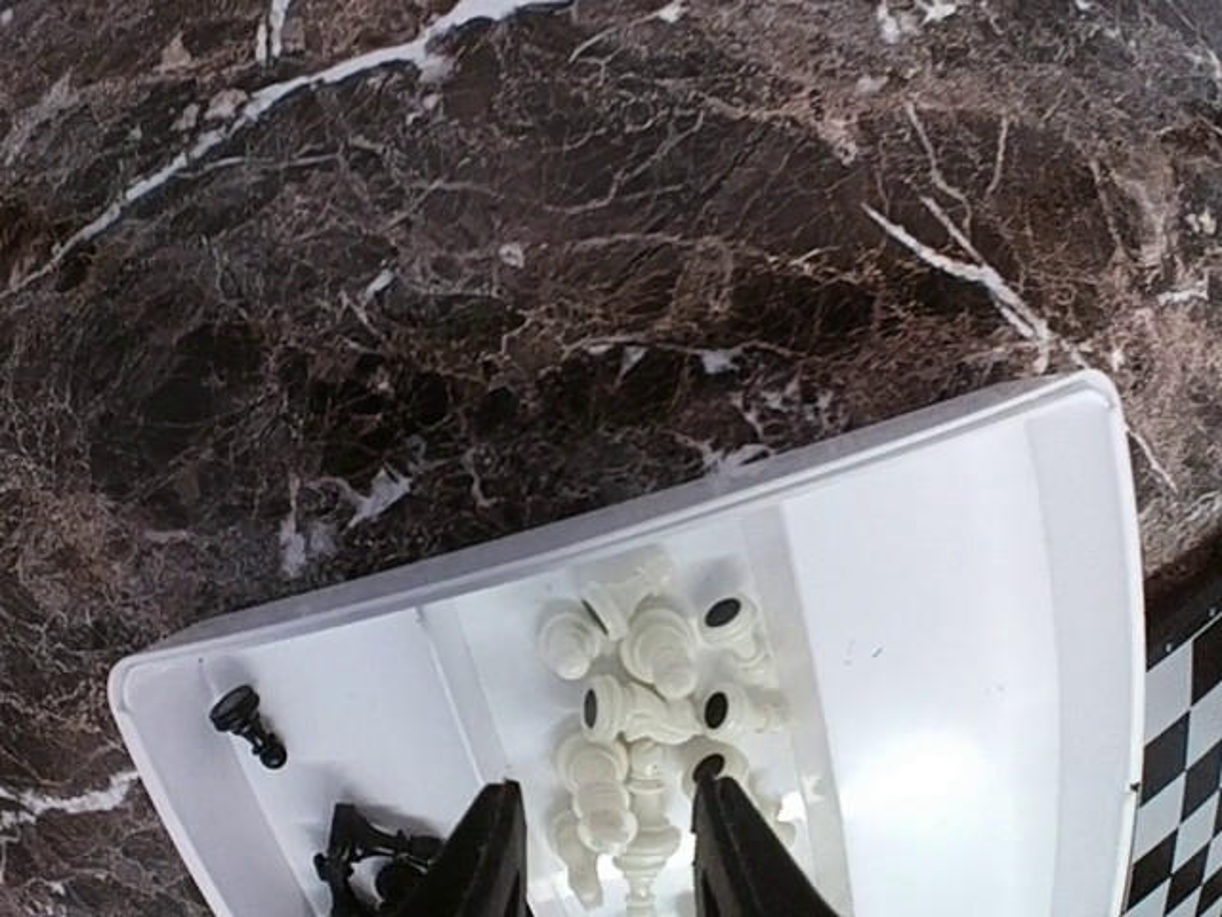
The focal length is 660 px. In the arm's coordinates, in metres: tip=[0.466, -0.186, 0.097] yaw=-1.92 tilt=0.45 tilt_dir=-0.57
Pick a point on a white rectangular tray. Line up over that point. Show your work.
White rectangular tray: at (940, 562)
Going straight down, the gripper lands at: (581, 684)
Offset right in the picture ≈ 0.106 m
Offset up in the picture ≈ 0.024 m
Picture right, in the arm's axes = (cos(yaw), sin(yaw)) = (cos(-1.92), sin(-1.92)) = (-0.342, -0.940)
Picture up, in the arm's axes = (-sin(yaw), cos(yaw)) = (0.940, -0.342)
Move = offset right · picture right + offset up · picture up = 0.106 · (-0.342, -0.940) + 0.024 · (0.940, -0.342) = (-0.014, -0.108) m
Goal = tip + move = (0.466, -0.186) + (-0.014, -0.108) = (0.452, -0.294) m
Length of the move = √((-0.014)² + (-0.108)²) = 0.109 m
Lined up already (within 0.02 m)? 0.109 ≥ 0.02, so no
